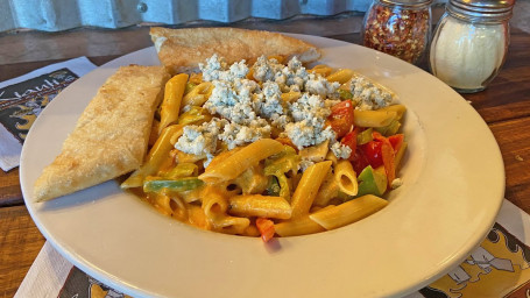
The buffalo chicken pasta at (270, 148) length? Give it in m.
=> Approx. 0.176 m
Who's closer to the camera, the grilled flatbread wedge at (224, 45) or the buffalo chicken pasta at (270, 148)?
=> The buffalo chicken pasta
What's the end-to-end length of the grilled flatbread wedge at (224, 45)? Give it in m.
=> Approx. 0.126 m
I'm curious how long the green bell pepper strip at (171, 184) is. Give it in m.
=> Approx. 0.035 m
